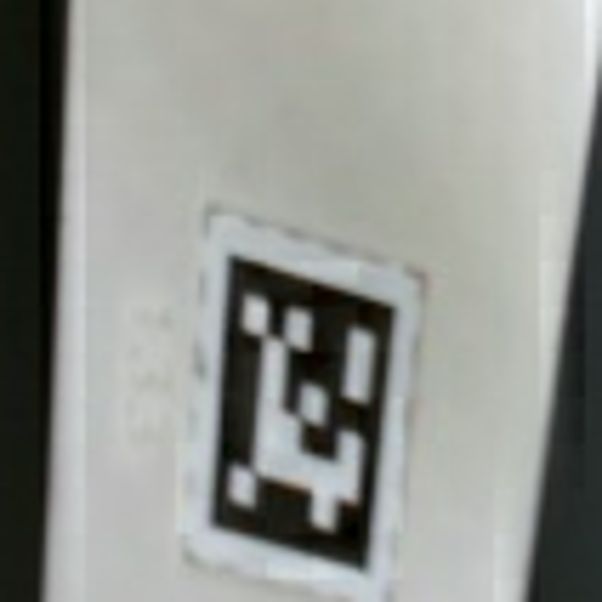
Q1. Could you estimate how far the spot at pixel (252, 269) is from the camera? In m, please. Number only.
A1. 0.104

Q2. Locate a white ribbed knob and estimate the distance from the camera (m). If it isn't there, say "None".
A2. None

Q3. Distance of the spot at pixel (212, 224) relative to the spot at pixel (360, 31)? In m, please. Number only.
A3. 0.021

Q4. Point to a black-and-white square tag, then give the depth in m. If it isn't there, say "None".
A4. (303, 411), 0.106 m

